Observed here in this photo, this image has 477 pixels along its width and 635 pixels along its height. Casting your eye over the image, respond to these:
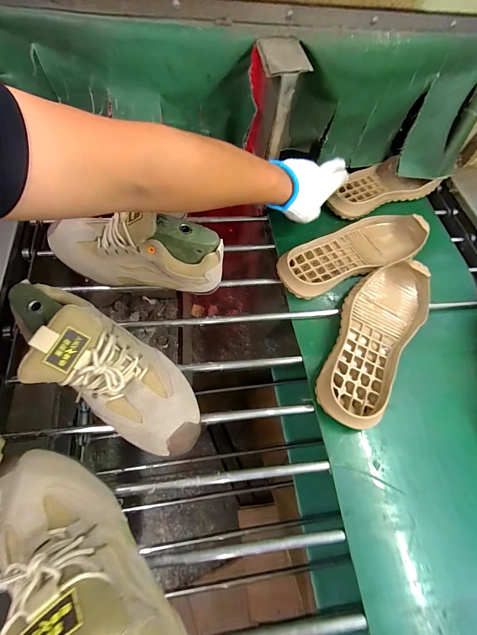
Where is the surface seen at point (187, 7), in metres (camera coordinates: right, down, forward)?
(-0.068, -0.405, 0.365)

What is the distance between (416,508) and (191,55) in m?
0.658

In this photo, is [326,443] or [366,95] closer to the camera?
[326,443]

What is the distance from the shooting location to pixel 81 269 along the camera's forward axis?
1.426 feet

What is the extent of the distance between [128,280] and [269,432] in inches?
24.70

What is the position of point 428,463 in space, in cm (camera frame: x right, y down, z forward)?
(24.6, 18.9, 40.6)

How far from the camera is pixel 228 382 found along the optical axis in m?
0.744

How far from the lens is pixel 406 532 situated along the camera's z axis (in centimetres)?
36.5

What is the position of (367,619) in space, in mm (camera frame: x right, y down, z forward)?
(132, 312, 327)

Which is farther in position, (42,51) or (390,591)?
(42,51)

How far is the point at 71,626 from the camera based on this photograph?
0.201 metres

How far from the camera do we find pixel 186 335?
2.258 feet

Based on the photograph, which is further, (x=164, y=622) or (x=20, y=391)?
(x=20, y=391)

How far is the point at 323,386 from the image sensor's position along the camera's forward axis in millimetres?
413

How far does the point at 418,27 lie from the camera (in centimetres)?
42.3

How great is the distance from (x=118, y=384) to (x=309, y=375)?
0.871 feet

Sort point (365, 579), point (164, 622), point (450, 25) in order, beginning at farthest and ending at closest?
point (450, 25) > point (365, 579) > point (164, 622)

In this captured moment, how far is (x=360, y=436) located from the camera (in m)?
0.404

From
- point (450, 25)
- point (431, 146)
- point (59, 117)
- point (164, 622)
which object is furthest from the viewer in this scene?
point (431, 146)

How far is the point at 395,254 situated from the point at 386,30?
33.3 cm

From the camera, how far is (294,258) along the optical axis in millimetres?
500

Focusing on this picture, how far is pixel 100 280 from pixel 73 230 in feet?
0.274

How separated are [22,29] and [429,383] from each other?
2.427 feet
